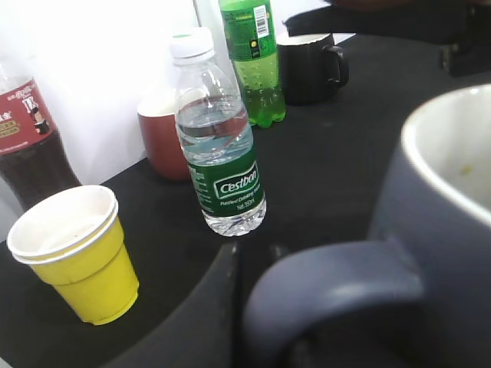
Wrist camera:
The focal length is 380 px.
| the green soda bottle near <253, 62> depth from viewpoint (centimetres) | 43 |
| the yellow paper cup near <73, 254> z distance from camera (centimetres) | 23 |
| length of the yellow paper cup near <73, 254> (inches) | 4 |
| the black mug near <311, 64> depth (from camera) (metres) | 0.47 |
